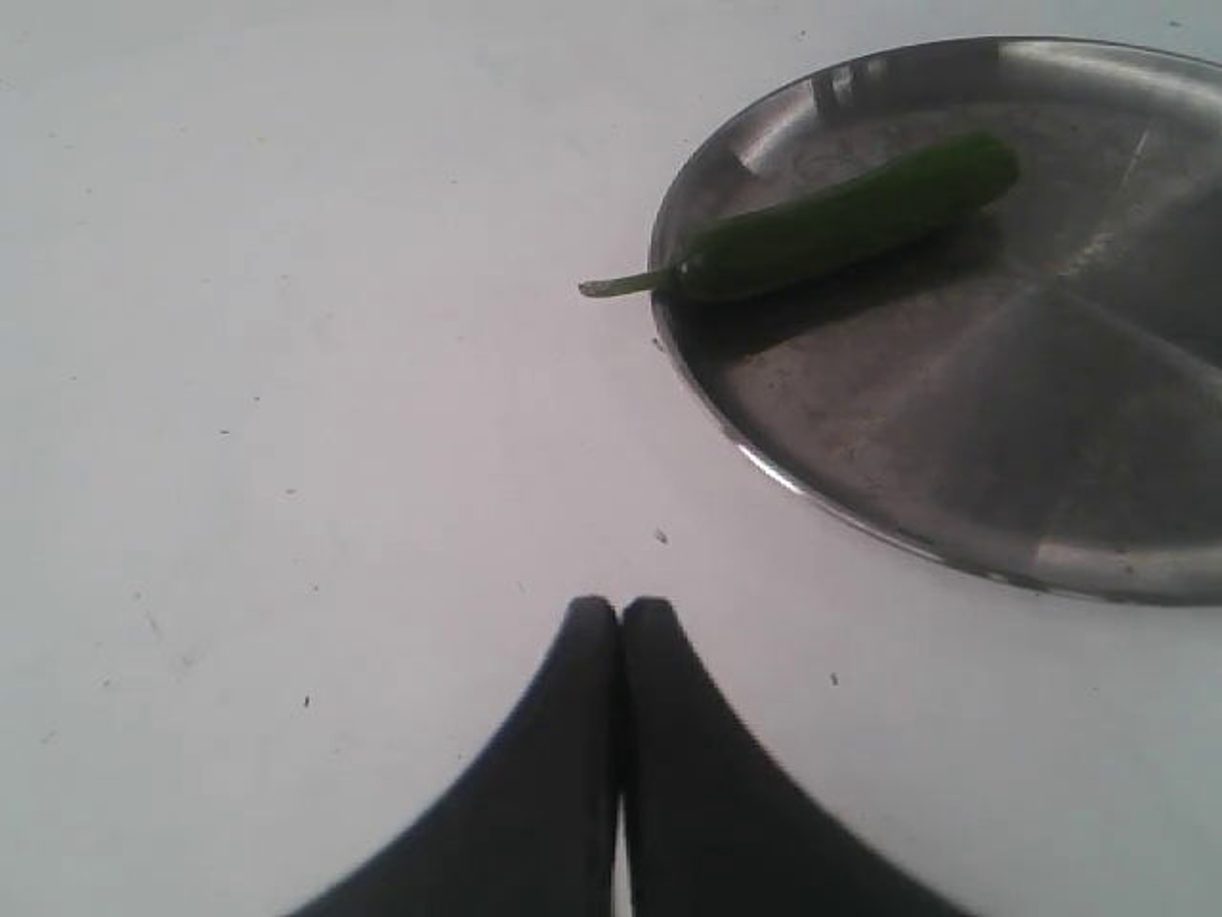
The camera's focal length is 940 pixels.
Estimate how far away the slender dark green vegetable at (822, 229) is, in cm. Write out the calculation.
True span ≈ 12.5 cm
Opposite edges: (649, 292), (1016, 160)
Apparent span = sqrt((1016 - 649)^2 + (292 - 160)^2) = 390 px
Depth = focal length * true span / apparent span = 940 * 12.5 / 390 = 30.1 cm
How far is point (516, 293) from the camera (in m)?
0.323
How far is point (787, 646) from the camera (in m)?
0.222
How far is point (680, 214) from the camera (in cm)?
32.7
